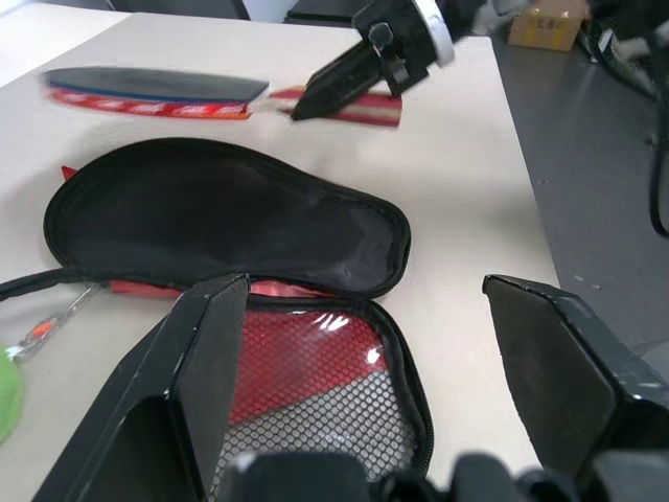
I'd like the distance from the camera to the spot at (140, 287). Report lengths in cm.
That's 25.7 centimetres.
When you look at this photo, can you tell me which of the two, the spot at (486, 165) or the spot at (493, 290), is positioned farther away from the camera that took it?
The spot at (486, 165) is the more distant one.
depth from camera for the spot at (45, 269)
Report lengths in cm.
Approximately 27.6 centimetres.
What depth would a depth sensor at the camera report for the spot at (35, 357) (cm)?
Somewhere near 23.0 centimetres.
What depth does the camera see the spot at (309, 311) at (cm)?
Maybe 24.3 centimetres.
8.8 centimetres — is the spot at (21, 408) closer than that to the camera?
No.
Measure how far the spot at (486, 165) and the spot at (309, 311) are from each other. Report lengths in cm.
Estimated: 23.3 centimetres.
